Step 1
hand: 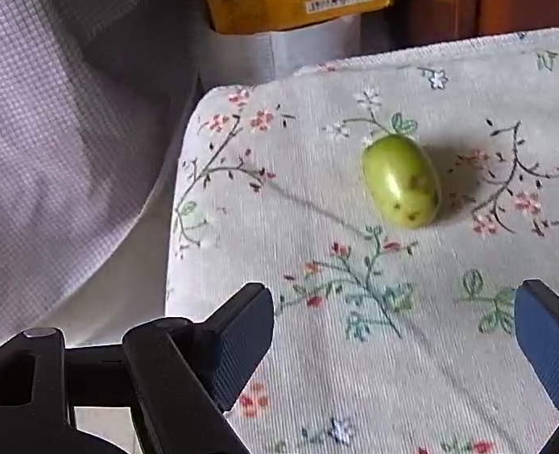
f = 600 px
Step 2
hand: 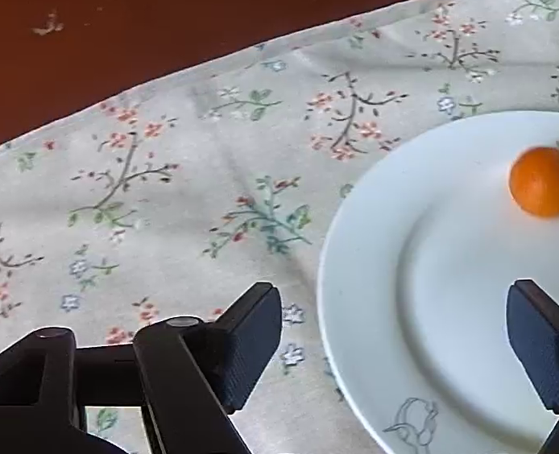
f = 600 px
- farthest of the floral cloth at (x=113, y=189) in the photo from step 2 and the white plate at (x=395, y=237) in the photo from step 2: The floral cloth
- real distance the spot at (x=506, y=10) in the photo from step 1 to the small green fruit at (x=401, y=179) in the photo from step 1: 4.1 inches
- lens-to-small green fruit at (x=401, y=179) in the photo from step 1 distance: 8.2 inches
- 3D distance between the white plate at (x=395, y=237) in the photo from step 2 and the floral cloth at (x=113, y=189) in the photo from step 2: 5.6 inches
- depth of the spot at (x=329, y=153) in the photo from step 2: 11.6 inches
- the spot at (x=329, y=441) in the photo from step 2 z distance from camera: 8.2 inches
